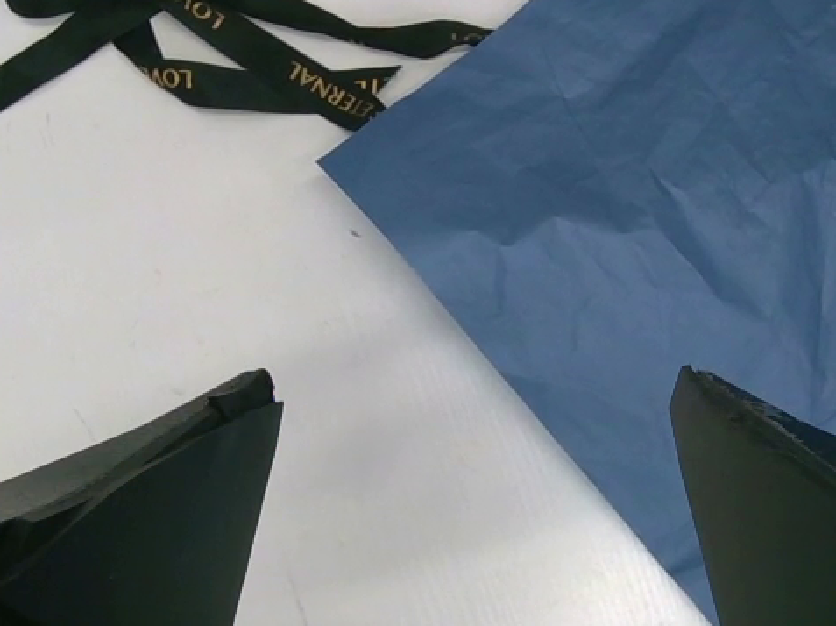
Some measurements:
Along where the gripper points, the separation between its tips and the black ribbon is 29.7cm.
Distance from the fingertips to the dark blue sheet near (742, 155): 27.0cm.
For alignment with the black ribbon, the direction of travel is left.
